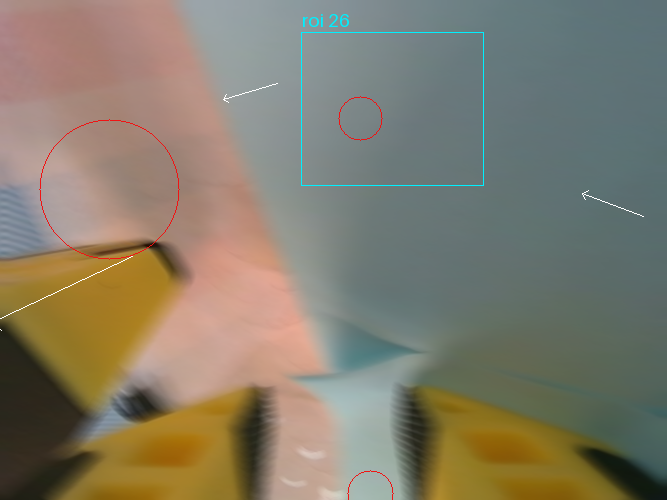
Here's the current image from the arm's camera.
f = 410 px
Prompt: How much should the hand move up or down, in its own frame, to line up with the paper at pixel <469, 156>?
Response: The paper at pixel <469, 156> is 5.8 cm up.

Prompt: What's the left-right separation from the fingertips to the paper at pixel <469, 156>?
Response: 1.9 cm to the right, approximately.

